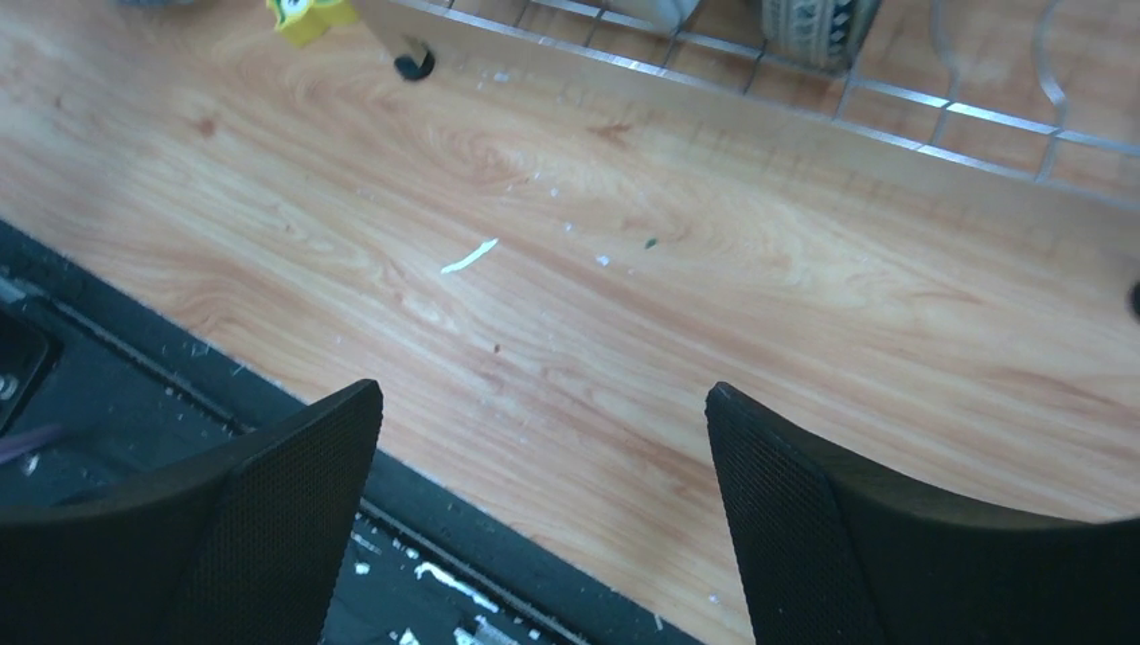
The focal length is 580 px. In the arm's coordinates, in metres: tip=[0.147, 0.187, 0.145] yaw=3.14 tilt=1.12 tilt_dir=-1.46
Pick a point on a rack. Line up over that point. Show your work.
Rack: at (753, 109)
Where the gripper would land: (616, 424)
Gap right in the image ≈ 0.066 m
Gap up in the image ≈ 0.115 m
Image right, in the arm's axes = (cos(yaw), sin(yaw)) = (cos(3.14), sin(3.14)) = (-1.000, 0.002)
Image up, in the arm's axes = (-sin(yaw), cos(yaw)) = (-0.002, -1.000)
Move = gap right × image right + gap up × image up = 0.066 × (-1.000, 0.002) + 0.115 × (-0.002, -1.000) = (-0.066, -0.115) m
New position = tip + move = (0.147, 0.187) + (-0.066, -0.115) = (0.081, 0.072) m
Length of the move = √((-0.066)² + (-0.115)²) = 0.133 m
Lined up to begin with (within 0.02 m)? 0.133 ≥ 0.02, so no
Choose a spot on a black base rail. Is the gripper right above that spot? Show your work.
Black base rail: at (123, 405)
Where the gripper would land: (616, 424)
Gap right in the image ≈ -0.291 m
Gap up in the image ≈ 0.013 m
Image right, in the arm's axes = (cos(yaw), sin(yaw)) = (cos(3.14), sin(3.14)) = (-1.000, 0.002)
Image up, in the arm's axes = (-sin(yaw), cos(yaw)) = (-0.002, -1.000)
Move = gap right × image right + gap up × image up = -0.291 × (-1.000, 0.002) + 0.013 × (-0.002, -1.000) = (0.291, -0.014) m
New position = tip + move = (0.147, 0.187) + (0.291, -0.014) = (0.438, 0.173) m
Length of the move = √(0.291² + (-0.014)²) = 0.291 m
Lined up (within 0.02 m)? 0.291 ≥ 0.02, so no
